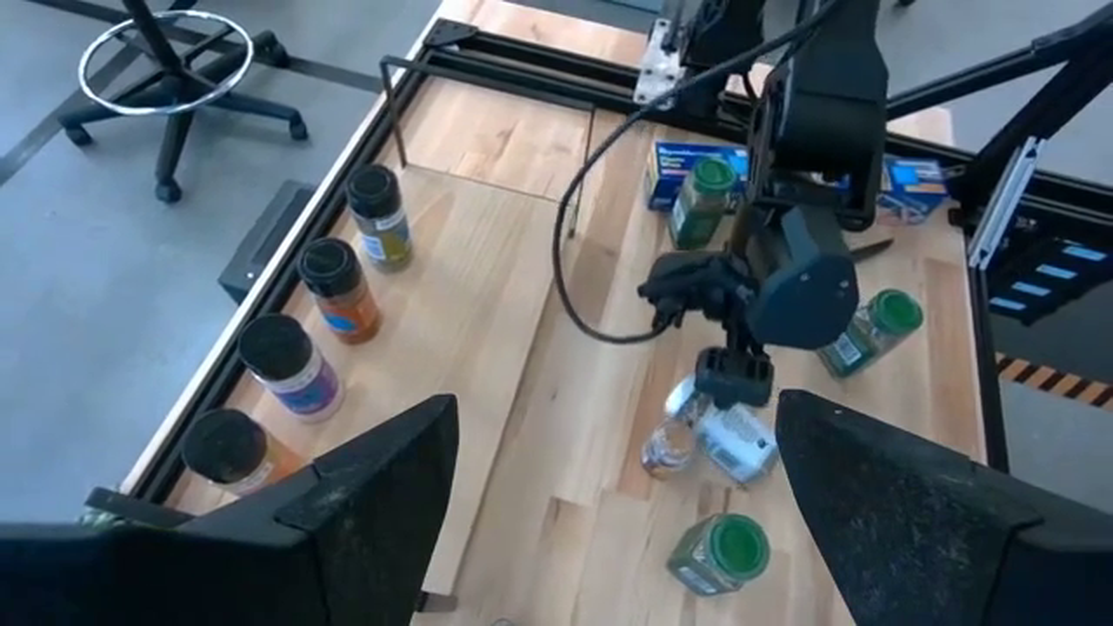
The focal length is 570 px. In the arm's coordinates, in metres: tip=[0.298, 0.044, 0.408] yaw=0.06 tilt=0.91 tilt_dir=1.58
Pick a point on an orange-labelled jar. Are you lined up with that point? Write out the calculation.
Orange-labelled jar: pixel (331, 270)
Where the gripper would land, going straight down: (543, 607)
Gap right in the image ~ -0.170 m
Gap up in the image ~ 0.217 m
Image right, in the arm's axes = (cos(yaw), sin(yaw)) = (cos(0.06), sin(0.06)) = (0.998, 0.060)
Image up, in the arm's axes = (-sin(yaw), cos(yaw)) = (-0.060, 0.998)
Move = gap right * image right + gap up * image up = -0.170 * (0.998, 0.060) + 0.217 * (-0.060, 0.998) = (-0.183, 0.206) m
Goal = tip + move = (0.298, 0.044) + (-0.183, 0.206) = (0.115, 0.250) m
Length of the move = sqrt((-0.183)**2 + 0.206**2) = 0.276 m
Lined up (within 0.02 m)? 0.276 >= 0.02, so no
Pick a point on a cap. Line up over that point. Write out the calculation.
Cap: pixel (226, 437)
Where the gripper would land, going straight down: (543, 607)
Gap right in the image ~ -0.208 m
Gap up in the image ~ 0.083 m
Image right, in the arm's axes = (cos(yaw), sin(yaw)) = (cos(0.06), sin(0.06)) = (0.998, 0.060)
Image up, in the arm's axes = (-sin(yaw), cos(yaw)) = (-0.060, 0.998)
Move = gap right * image right + gap up * image up = -0.208 * (0.998, 0.060) + 0.083 * (-0.060, 0.998) = (-0.213, 0.070) m
Goal = tip + move = (0.298, 0.044) + (-0.213, 0.070) = (0.085, 0.114) m
Length of the move = sqrt((-0.213)**2 + 0.070**2) = 0.224 m
Lined up before the move (within 0.02 m)? 0.224 >= 0.02, so no
